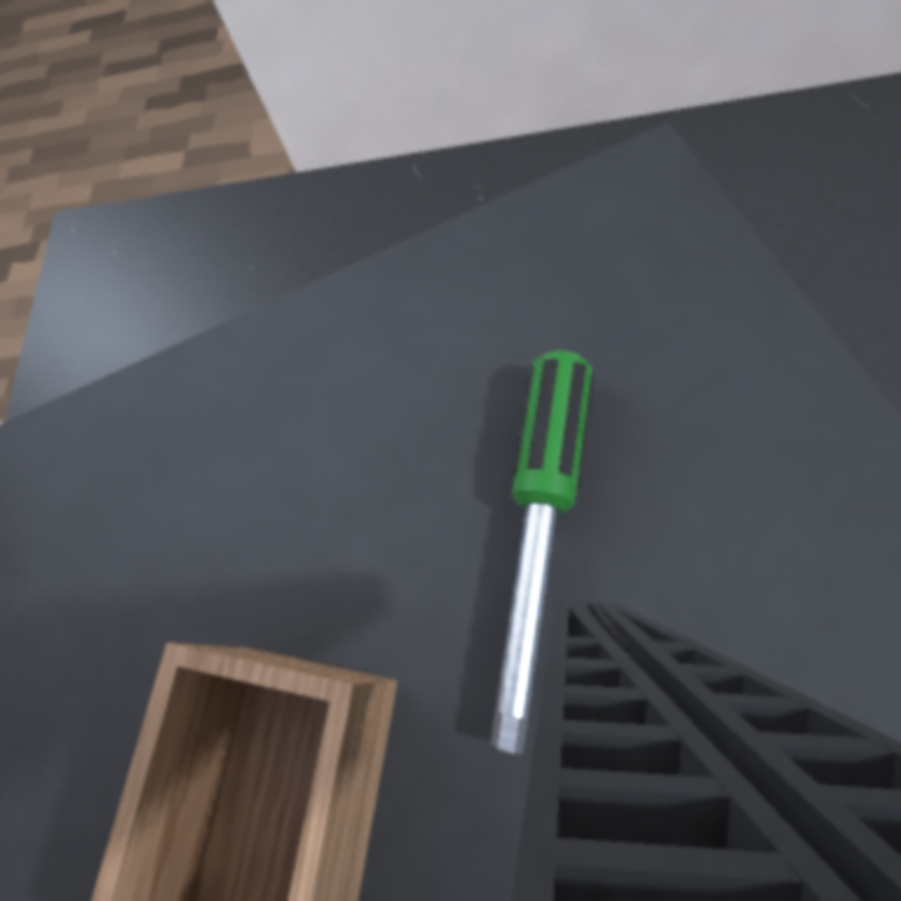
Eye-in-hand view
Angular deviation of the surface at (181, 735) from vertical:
0°
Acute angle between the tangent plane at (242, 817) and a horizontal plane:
0°
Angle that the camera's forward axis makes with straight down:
21°
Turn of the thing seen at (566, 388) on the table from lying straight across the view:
79°
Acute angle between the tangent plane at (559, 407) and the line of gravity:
83°
